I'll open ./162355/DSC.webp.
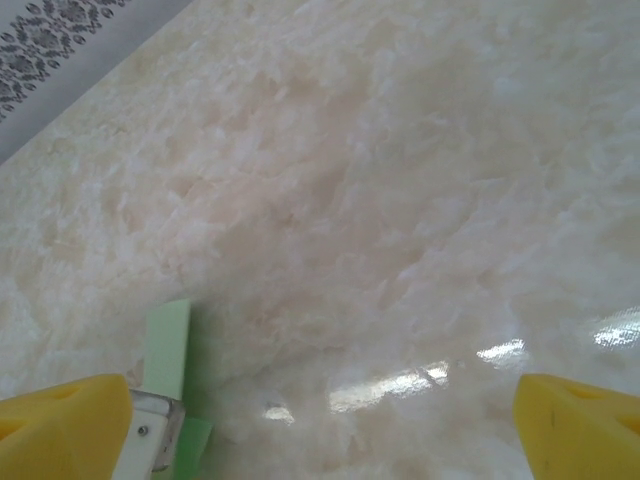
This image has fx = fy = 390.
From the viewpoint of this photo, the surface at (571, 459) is 7.3 cm away.
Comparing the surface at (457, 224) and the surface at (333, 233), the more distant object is the surface at (333, 233).
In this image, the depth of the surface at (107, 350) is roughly 41.2 cm.
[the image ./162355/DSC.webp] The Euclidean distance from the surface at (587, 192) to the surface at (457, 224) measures 8.0 cm.
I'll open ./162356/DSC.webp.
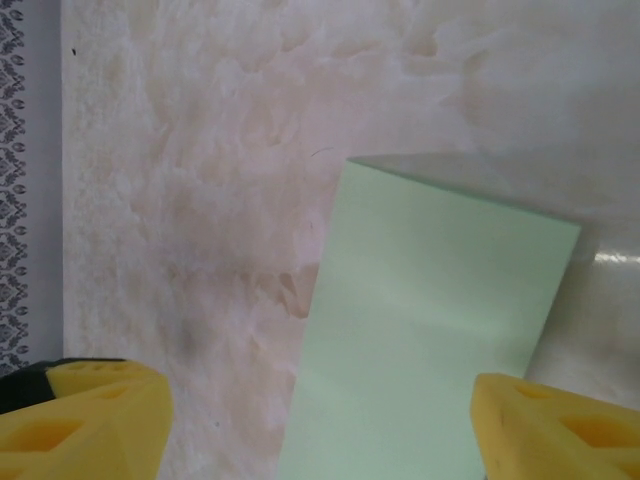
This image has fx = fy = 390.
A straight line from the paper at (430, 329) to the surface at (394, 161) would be 6.2 cm long.
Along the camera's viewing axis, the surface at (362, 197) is 15.8 cm out.
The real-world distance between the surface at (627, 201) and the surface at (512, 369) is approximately 5.7 cm.
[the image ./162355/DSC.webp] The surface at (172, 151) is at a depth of 43.7 cm.
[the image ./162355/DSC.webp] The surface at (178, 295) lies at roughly 38.3 cm from the camera.
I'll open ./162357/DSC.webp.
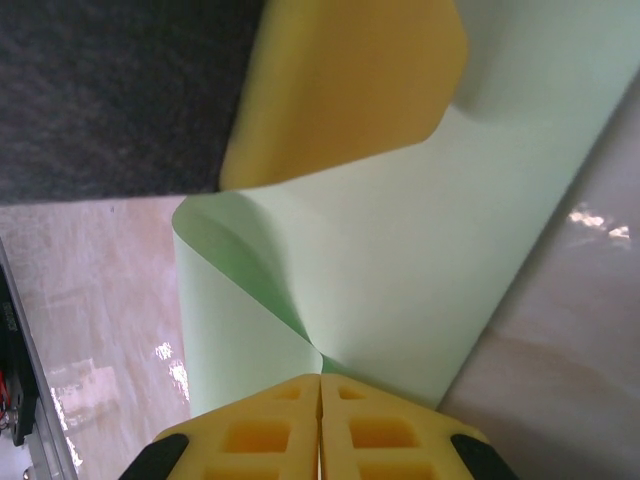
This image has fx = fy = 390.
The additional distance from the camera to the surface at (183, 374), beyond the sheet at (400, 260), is 6.4 cm.
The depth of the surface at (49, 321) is 28.4 cm.
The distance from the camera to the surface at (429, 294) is 8.2 cm.
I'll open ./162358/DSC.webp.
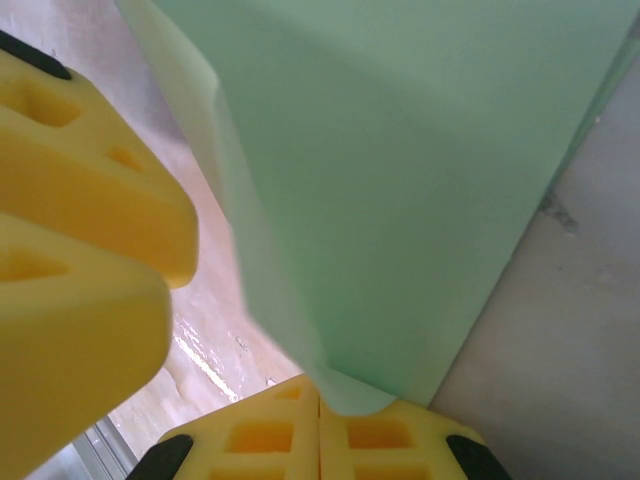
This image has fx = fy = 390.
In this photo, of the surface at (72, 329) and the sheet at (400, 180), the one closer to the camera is the surface at (72, 329).
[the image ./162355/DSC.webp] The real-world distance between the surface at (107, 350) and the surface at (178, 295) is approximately 11.1 cm.
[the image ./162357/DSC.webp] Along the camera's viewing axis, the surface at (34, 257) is 31.3 cm out.
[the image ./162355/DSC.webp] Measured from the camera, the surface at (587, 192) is 24.3 cm away.
